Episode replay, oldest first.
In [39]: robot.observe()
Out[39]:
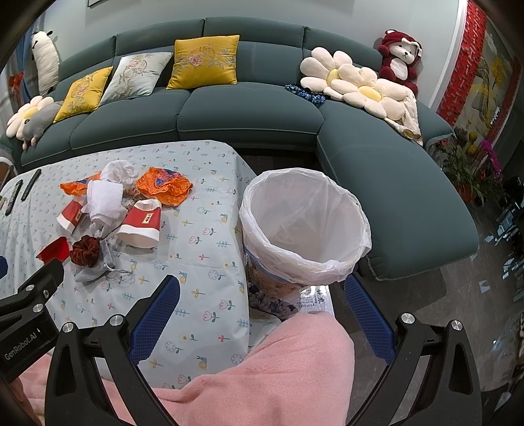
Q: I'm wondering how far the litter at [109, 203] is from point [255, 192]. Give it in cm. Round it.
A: 29 centimetres
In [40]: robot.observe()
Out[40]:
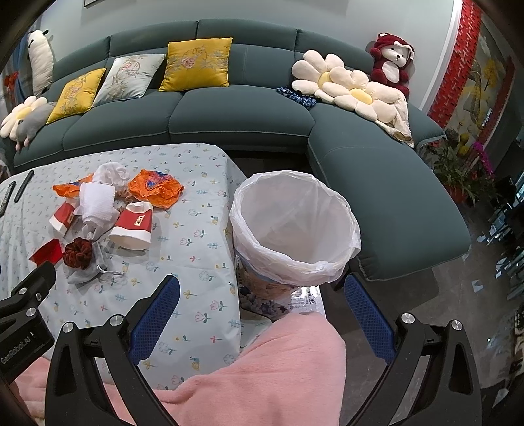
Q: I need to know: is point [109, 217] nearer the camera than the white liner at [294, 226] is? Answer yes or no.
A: Yes
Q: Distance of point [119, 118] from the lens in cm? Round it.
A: 73 centimetres
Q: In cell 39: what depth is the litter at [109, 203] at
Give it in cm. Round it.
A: 30 centimetres
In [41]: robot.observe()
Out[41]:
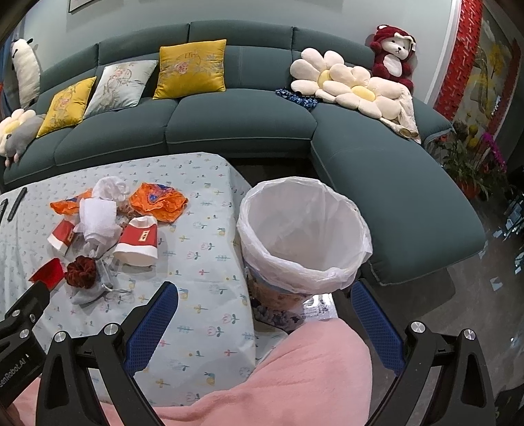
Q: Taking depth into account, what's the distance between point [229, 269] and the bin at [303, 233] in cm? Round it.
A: 28 centimetres
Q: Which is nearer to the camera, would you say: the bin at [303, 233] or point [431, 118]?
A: The bin at [303, 233]
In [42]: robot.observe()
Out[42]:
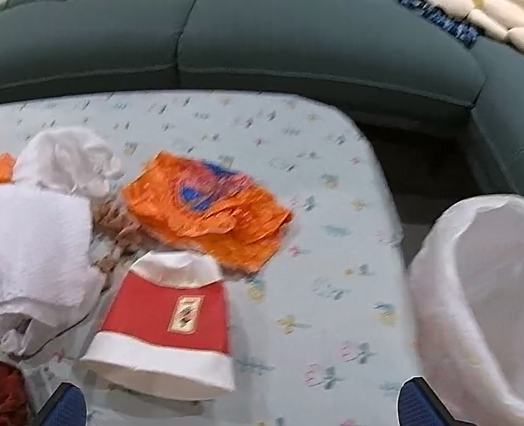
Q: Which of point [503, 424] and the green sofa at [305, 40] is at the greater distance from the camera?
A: The green sofa at [305, 40]
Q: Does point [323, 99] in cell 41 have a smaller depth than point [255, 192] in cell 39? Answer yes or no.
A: No
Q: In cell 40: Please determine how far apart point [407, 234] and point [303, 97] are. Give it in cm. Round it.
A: 91 centimetres
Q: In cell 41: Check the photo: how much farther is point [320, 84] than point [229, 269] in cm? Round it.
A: 86 centimetres
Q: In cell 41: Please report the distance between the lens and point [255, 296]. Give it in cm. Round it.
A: 49 centimetres
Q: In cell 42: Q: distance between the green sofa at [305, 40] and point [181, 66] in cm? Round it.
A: 26 centimetres
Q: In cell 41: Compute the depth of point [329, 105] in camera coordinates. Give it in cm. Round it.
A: 111 centimetres
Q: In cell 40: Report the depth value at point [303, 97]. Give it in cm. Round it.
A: 100 centimetres
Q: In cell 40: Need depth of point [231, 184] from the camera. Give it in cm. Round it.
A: 48 centimetres
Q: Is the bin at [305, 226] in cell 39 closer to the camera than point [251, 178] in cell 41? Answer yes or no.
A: Yes
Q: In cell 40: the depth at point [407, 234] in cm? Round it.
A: 52 centimetres
